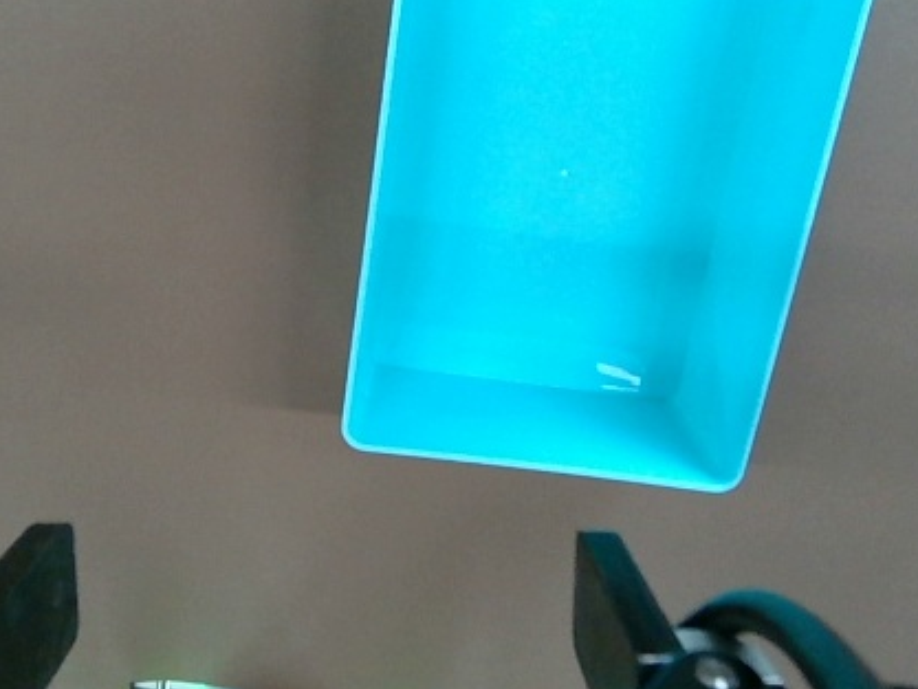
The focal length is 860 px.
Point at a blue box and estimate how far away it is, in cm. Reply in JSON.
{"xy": [606, 179], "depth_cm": 56.1}
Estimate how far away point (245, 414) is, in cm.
61.3
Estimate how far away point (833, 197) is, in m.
0.560
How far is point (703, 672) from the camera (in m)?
0.104
